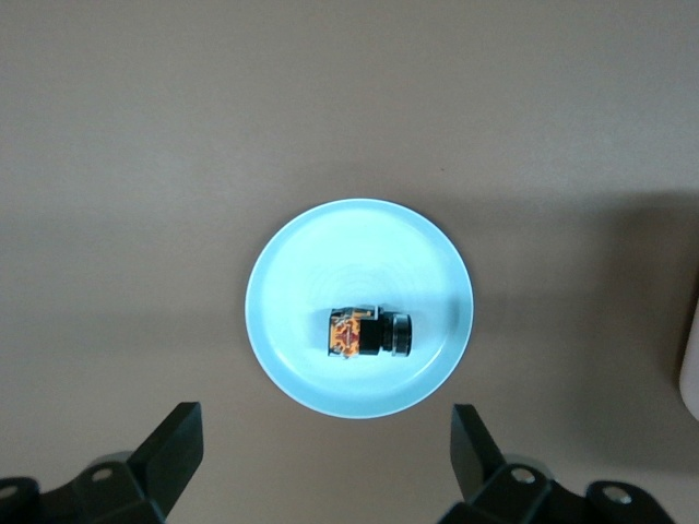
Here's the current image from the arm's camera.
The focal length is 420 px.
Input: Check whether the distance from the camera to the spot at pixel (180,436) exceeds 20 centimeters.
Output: no
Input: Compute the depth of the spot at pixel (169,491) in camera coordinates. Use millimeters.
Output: The depth is 125 millimeters.
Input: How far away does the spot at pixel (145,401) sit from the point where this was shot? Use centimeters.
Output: Its depth is about 37.9 centimeters.
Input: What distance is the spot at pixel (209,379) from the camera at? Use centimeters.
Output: Roughly 37.6 centimeters.
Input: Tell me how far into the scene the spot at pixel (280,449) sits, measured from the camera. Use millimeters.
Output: The depth is 388 millimeters.
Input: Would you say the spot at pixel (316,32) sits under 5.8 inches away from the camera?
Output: no
